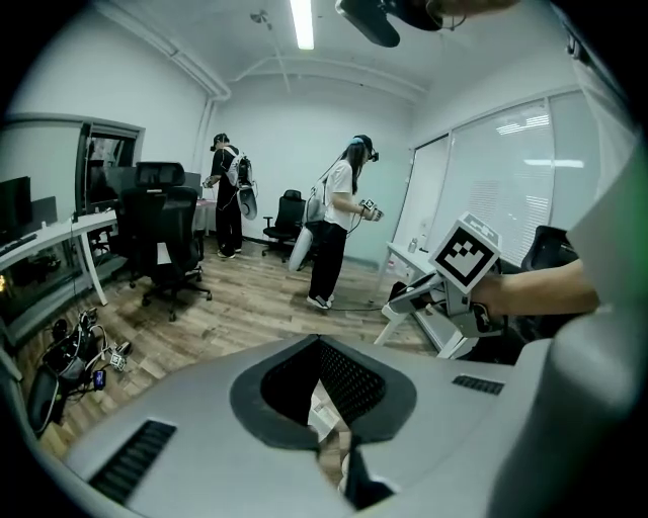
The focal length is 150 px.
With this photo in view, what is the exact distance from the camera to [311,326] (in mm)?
1295

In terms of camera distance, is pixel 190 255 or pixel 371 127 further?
pixel 371 127

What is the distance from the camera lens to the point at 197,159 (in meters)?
2.048

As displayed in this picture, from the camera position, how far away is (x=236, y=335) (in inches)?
39.67

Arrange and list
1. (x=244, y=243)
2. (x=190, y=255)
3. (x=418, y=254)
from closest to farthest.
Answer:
1. (x=190, y=255)
2. (x=418, y=254)
3. (x=244, y=243)

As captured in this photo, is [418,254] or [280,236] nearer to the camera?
[418,254]

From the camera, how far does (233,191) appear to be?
1.803 m

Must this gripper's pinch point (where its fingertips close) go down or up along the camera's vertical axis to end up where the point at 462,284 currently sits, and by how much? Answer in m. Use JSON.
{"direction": "up", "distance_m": 0.023}

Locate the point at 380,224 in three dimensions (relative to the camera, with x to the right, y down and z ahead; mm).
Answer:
(1089, -674, 2715)

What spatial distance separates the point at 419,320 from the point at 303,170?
294.4 centimetres

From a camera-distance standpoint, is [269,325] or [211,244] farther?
[211,244]

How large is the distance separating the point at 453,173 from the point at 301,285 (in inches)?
91.34

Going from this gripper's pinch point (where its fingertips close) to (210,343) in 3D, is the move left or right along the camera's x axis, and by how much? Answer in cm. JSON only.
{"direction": "left", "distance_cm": 80.6}

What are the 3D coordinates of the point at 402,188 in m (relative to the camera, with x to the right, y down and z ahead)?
(1.481, -1.317, 2.474)

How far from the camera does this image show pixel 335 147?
233.3 centimetres

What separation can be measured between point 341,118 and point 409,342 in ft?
11.457

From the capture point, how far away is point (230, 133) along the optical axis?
7.070 ft

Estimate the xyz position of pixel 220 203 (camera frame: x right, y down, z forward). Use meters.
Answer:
(-1.411, -0.783, 1.827)

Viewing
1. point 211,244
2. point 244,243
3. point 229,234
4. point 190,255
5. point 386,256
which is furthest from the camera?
point 244,243

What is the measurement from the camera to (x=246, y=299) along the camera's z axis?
1411mm

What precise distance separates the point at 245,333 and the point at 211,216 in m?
2.874

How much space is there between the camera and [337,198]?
111.4 cm

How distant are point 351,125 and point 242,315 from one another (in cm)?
327.2

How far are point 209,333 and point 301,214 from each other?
7.320 ft

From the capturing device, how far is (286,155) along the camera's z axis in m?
2.387

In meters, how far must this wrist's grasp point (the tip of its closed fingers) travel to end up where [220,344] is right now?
1.204

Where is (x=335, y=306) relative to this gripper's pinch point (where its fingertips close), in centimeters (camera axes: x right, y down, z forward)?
(14.5, 46.0, 154.7)
